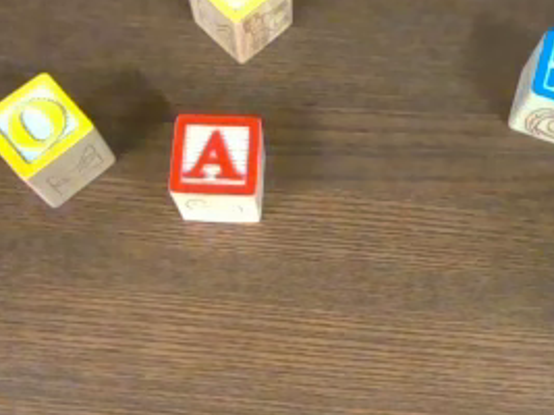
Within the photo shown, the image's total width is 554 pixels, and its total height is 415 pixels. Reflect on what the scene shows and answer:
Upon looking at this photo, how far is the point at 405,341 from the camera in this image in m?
0.246

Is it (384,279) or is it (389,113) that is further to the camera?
(389,113)

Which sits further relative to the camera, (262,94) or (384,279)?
(262,94)

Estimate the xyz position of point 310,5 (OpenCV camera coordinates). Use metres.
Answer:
(0.015, -0.088, 0.296)

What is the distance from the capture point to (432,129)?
27.4cm

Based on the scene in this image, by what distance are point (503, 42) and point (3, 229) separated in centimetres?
21.8

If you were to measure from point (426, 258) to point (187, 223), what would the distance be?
9.3 centimetres

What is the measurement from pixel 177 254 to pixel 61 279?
0.044m

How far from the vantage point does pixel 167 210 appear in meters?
0.267

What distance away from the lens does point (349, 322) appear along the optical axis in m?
0.249

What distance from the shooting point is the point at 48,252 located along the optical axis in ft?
0.863

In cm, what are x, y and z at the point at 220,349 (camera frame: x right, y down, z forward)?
(-2.0, 5.2, 24.8)

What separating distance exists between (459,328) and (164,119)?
143 millimetres

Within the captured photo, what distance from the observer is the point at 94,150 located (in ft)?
0.847

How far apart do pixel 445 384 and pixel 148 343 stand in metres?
0.109

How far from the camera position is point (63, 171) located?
0.831 feet

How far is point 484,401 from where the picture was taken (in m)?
0.237

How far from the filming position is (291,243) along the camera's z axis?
0.260 metres

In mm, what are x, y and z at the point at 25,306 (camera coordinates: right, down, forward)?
(-91, 36, 257)

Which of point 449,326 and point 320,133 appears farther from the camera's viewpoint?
point 320,133

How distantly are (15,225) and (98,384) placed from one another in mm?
70
